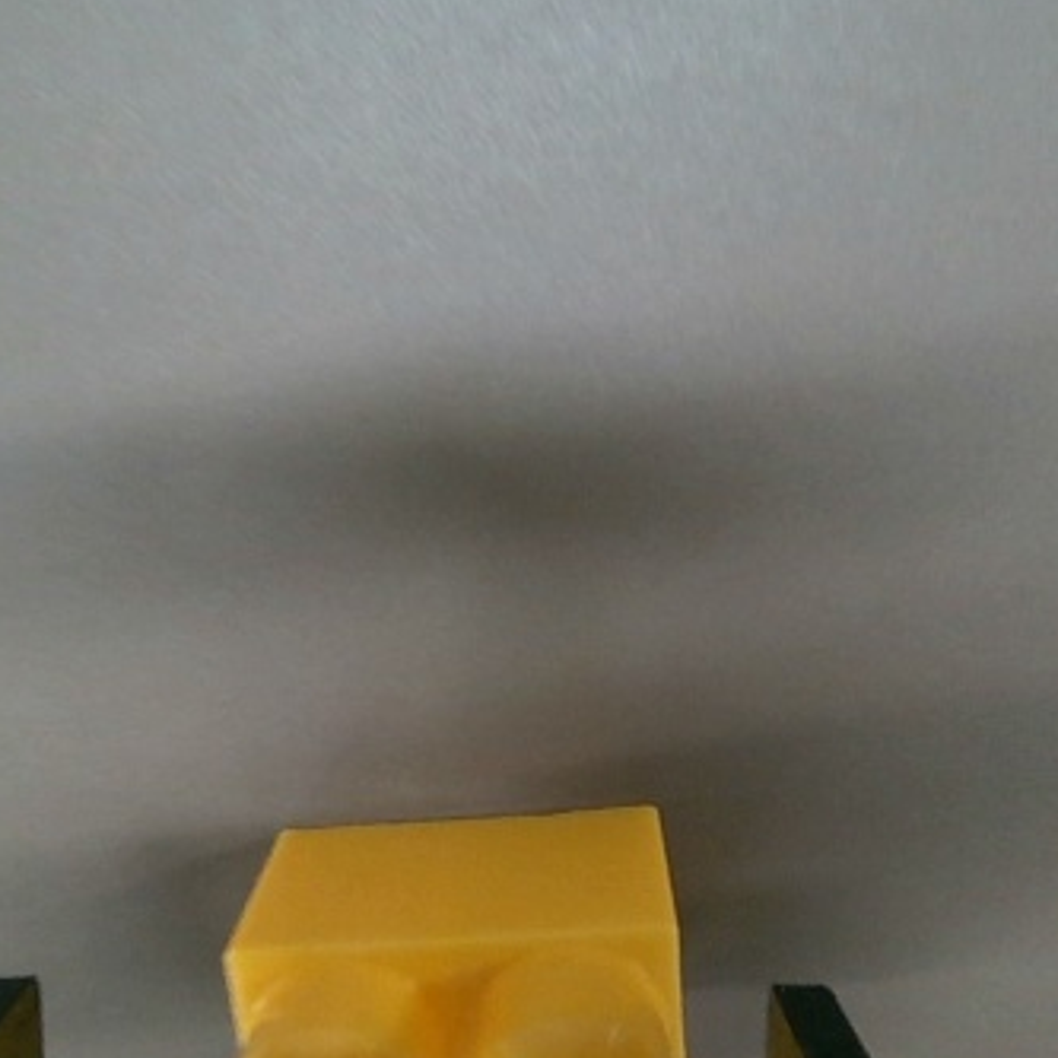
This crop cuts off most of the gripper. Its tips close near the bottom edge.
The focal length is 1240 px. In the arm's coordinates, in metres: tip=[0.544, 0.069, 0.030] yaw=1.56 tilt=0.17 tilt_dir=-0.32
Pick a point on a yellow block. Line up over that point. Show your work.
Yellow block: pixel (436, 976)
Spot straight below the gripper: (409, 1013)
Gap right in the picture ~ 0.004 m
Gap up in the picture ~ 0.002 m
Picture right, in the arm's axes = (cos(yaw), sin(yaw)) = (cos(1.56), sin(1.56)) = (0.011, 1.000)
Picture up, in the arm's axes = (-sin(yaw), cos(yaw)) = (-1.000, 0.011)
Move = gap right * picture right + gap up * picture up = 0.004 * (0.011, 1.000) + 0.002 * (-1.000, 0.011) = (-0.002, 0.004) m
New position = tip + move = (0.544, 0.069) + (-0.002, 0.004) = (0.542, 0.073) m
Length of the move = sqrt((-0.002)**2 + 0.004**2) = 0.004 m
Lined up to begin with (within 0.02 m)? 0.004 < 0.02, so yes
